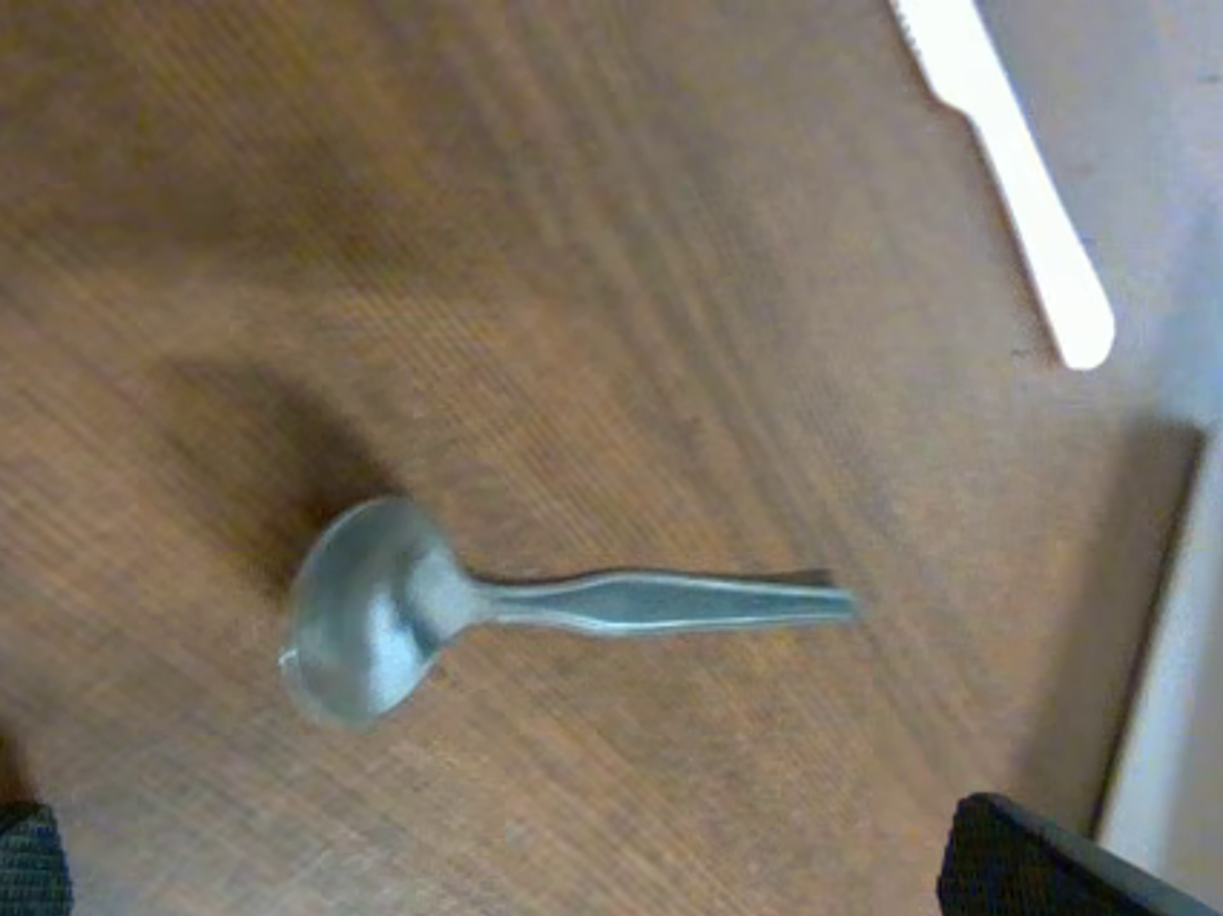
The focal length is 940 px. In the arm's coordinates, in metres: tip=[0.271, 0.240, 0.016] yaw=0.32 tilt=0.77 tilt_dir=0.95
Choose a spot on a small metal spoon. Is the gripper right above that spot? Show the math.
Small metal spoon: at (386, 592)
Going straight down, the gripper lands at: (340, 768)
Offset right in the image ≈ 0.002 m
Offset up in the image ≈ 0.024 m
Image right, in the arm's axes = (cos(yaw), sin(yaw)) = (cos(0.32), sin(0.32)) = (0.949, 0.315)
Image up, in the arm's axes = (-sin(yaw), cos(yaw)) = (-0.315, 0.949)
Move = offset right × image right + offset up × image up = 0.002 × (0.949, 0.315) + 0.024 × (-0.315, 0.949) = (-0.006, 0.023) m
Target = tip + move = (0.271, 0.240) + (-0.006, 0.023) = (0.265, 0.263) m
Length of the move = √((-0.006)² + 0.023²) = 0.024 m
Lined up (within 0.02 m)? 0.024 ≥ 0.02, so no
